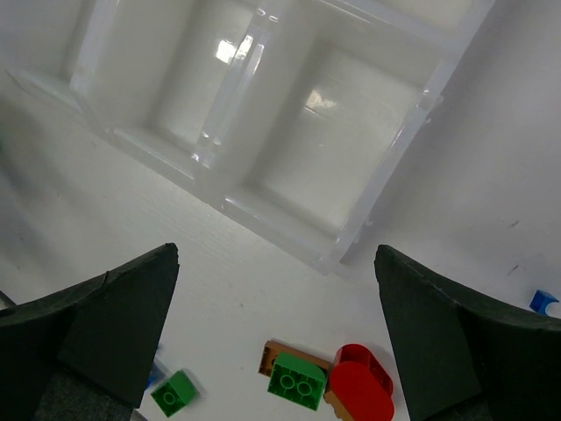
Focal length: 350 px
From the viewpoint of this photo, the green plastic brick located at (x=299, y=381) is 30.5 centimetres away.
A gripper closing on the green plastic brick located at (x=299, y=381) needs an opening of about 4.7 centimetres.
